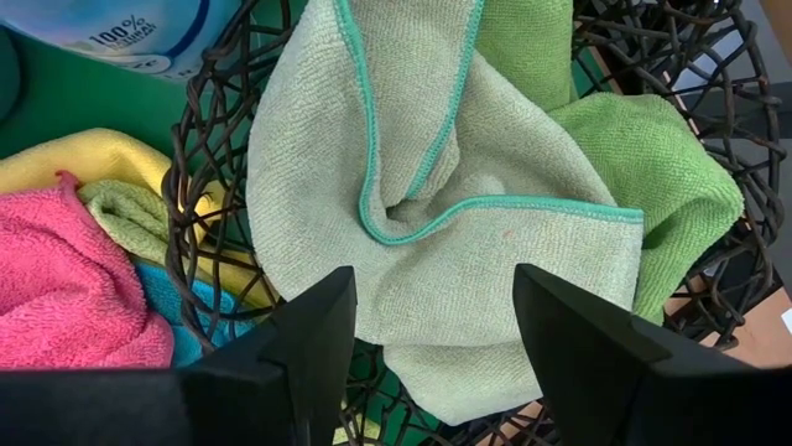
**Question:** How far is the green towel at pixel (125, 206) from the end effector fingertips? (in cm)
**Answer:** 21.0cm

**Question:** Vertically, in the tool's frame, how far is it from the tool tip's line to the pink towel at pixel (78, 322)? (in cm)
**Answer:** 6.7cm down

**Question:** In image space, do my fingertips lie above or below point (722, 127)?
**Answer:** below

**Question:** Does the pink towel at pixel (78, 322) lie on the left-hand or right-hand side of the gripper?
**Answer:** left

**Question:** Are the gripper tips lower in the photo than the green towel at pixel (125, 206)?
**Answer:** yes

